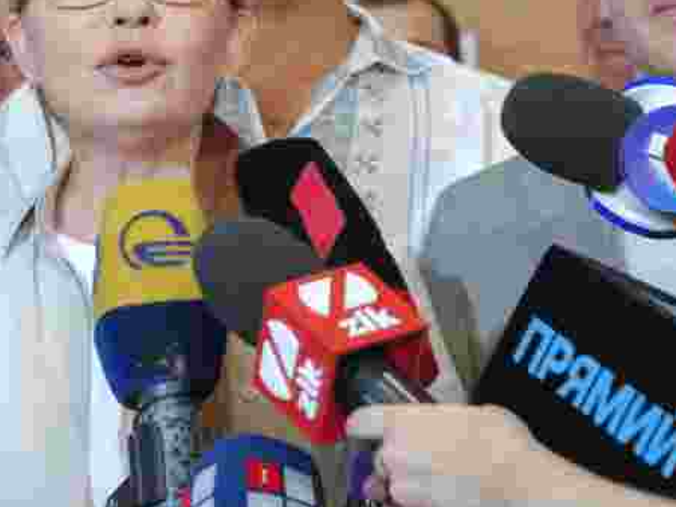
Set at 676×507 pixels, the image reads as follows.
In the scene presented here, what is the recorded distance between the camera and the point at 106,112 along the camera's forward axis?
1791 mm

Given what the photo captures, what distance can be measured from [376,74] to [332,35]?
8cm

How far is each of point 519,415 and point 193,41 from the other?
25.0 inches

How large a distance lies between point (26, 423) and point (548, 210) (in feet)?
1.68

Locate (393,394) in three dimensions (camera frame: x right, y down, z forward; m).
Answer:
(0.03, 0.08, 1.19)

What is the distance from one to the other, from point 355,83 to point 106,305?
899 mm

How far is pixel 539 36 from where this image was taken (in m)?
4.14

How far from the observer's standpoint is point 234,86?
7.25ft

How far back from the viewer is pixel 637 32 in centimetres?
197

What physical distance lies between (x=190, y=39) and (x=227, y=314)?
21.1 inches

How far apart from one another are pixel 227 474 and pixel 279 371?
81 mm

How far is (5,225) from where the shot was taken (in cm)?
187

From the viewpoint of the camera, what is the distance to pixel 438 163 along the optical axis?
7.35 ft

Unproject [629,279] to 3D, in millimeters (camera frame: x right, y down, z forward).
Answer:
(169, 15, 1267)

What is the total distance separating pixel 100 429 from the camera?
1.80 m

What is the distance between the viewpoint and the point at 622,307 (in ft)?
4.00

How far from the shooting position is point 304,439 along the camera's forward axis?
1.81m

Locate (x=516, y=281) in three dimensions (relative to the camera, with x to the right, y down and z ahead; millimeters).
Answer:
(158, 25, 1923)
